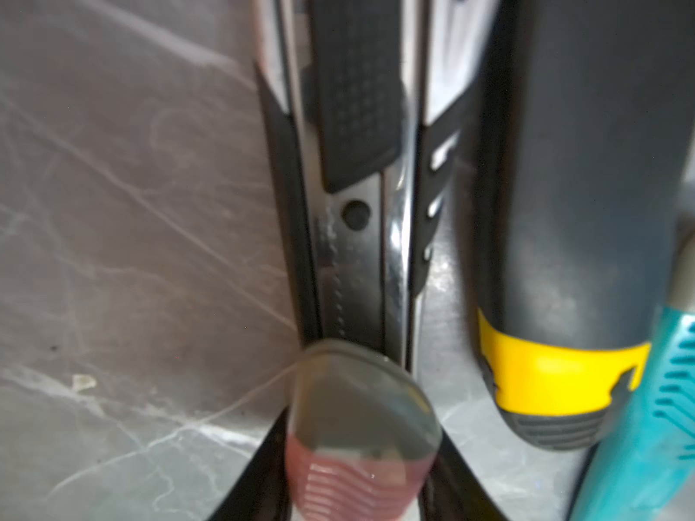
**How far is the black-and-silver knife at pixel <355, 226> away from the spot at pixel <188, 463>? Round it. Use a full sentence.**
The segment joining the black-and-silver knife at pixel <355, 226> and the spot at pixel <188, 463> has a length of 0.11m.

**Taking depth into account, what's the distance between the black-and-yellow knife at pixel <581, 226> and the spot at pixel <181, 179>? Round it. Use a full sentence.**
The black-and-yellow knife at pixel <581, 226> and the spot at pixel <181, 179> are 0.08m apart.

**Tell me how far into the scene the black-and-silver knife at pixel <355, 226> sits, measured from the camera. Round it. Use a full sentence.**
The range from the camera to the black-and-silver knife at pixel <355, 226> is 0.06m.

